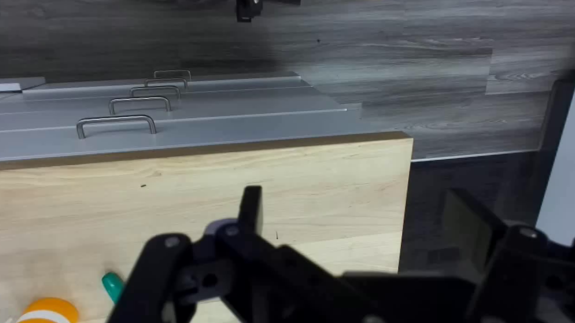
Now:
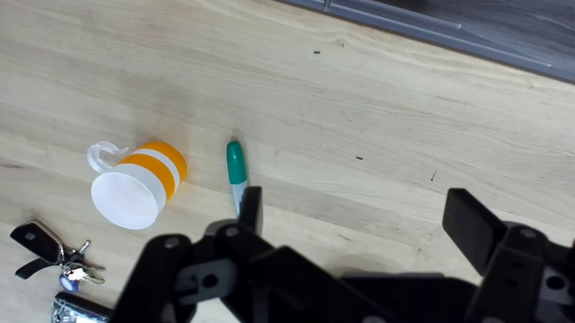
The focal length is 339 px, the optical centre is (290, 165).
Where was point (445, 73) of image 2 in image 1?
[244, 166]
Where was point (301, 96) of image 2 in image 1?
[147, 219]
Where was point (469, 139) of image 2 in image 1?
[286, 201]
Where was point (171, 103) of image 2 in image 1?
[39, 264]
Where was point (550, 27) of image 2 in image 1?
[375, 49]
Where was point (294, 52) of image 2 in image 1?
[126, 191]
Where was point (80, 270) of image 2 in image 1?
out of view
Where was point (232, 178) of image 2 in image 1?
hidden
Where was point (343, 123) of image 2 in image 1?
[190, 225]
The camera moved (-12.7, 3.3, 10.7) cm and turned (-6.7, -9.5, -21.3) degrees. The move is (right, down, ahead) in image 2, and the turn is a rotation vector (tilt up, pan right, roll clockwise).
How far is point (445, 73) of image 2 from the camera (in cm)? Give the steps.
In image 1: (244, 166)
Lens distortion: small
With the camera's turn undone = (244, 166) rotated by (6.7, 9.5, 21.3) degrees = (309, 121)
Disparity in x = 309 - 445 = -136 px
Pixels from centre = 309 - 290 = 19 px
Depth = (focal length * move right - pixels from centre * move ahead) / disparity = (339 * (-12.7) - 19 * 10.7) / (-136) = (-4305.3 - 203.3) / (-136) = -4508.6 / (-136) = 33.2 cm
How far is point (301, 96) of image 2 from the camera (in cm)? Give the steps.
In image 1: (147, 219)
Lens distortion: small
With the camera's turn undone = (147, 219) rotated by (6.7, 9.5, 21.3) degrees = (207, 136)
Disparity in x = 207 - 301 = -94 px
Pixels from centre = 207 - 290 = -83 px
Depth = (focal length * move right - pixels from centre * move ahead) / disparity = (339 * (-12.7) - (-83) * 10.7) / (-94) = (-4305.3 - (-888.1)) / (-94) = -3417.2 / (-94) = 36.4 cm
